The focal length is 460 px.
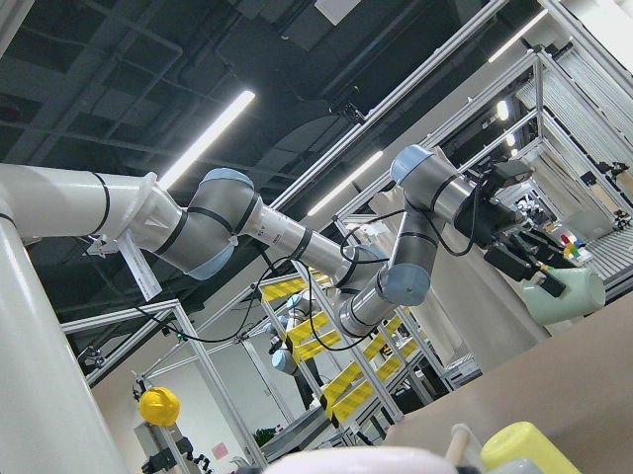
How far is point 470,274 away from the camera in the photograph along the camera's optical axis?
2012mm

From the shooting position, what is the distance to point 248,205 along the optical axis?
105.2 centimetres

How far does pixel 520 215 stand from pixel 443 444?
2.159 ft

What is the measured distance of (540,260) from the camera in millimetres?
651

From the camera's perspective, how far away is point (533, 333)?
1844mm

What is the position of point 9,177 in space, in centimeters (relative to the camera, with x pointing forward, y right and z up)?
(69.8, -47.2, 8.9)

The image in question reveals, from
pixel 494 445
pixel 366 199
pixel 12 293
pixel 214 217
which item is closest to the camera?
pixel 494 445

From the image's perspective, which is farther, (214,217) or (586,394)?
(214,217)

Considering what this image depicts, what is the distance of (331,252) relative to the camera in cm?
112.0

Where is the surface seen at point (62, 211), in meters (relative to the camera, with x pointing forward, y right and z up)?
(0.764, -0.426, 0.040)

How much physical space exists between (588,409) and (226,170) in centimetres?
87.1

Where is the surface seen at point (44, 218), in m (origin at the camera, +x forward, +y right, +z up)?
(0.737, -0.442, 0.027)

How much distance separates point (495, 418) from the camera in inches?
40.17

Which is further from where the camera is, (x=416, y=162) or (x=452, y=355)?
(x=452, y=355)

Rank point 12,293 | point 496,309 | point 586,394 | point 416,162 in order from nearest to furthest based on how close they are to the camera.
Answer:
1. point 12,293
2. point 416,162
3. point 586,394
4. point 496,309

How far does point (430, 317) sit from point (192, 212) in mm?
1721

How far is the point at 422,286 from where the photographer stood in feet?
2.469

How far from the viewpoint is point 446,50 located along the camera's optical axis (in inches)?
56.70

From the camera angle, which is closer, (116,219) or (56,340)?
(56,340)

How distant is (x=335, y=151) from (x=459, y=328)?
1.012 m

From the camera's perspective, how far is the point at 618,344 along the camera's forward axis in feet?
3.174

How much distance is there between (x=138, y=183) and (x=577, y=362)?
40.50 inches

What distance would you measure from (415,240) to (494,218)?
0.487ft
